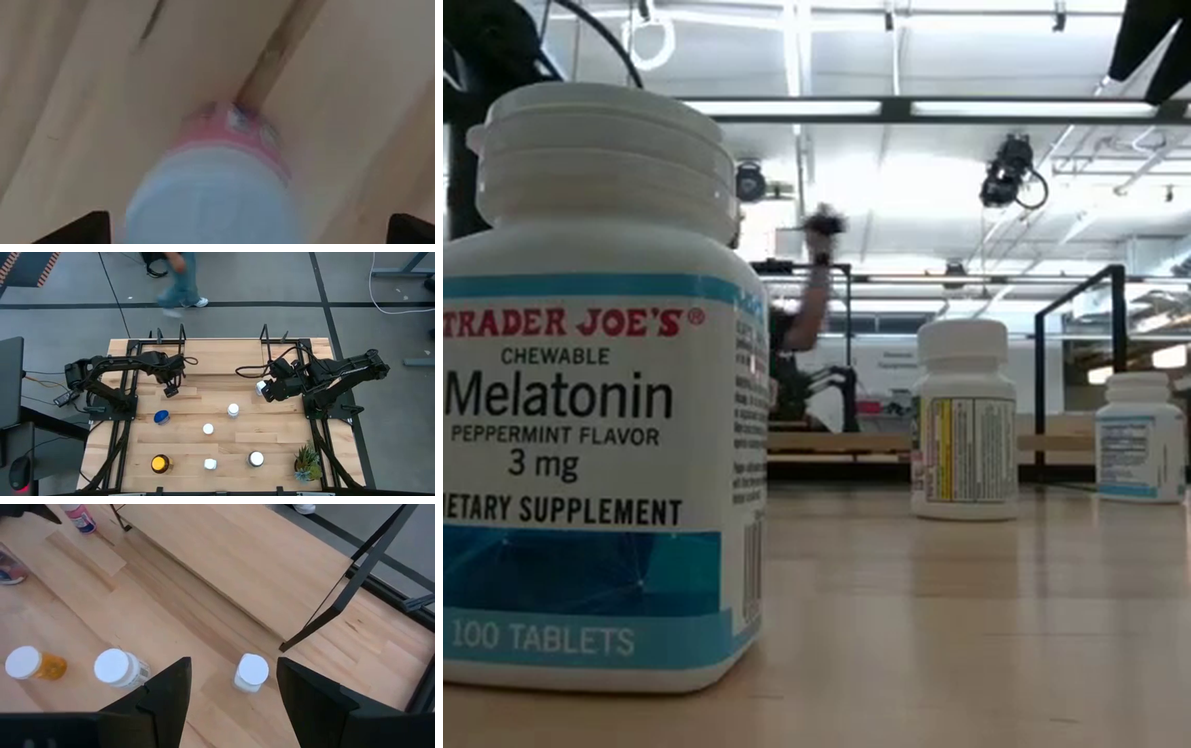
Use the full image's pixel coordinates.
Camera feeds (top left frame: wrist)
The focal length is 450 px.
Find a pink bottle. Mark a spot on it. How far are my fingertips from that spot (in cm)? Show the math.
Where the fingertips would meet: pixel (259, 238), depth ~ 11.0 cm
Pink bottle: pixel (218, 235), depth ~ 8.7 cm
Ahead = object depth - fingertip depth = 8.7 - 11.0 = -2.3 cm
Right of the fingertips ~ -1.0 cm
Down from the fingertips ~ -0.5 cm
Total distance = sqrt(ahead**2 + right**2 + down**2) = sqrt((-2.3)**2 + (-1.0)**2 + (-0.5)**2) = 2.6 cm
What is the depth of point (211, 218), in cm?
8.6
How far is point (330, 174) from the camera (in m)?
0.16
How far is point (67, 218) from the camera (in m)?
0.18
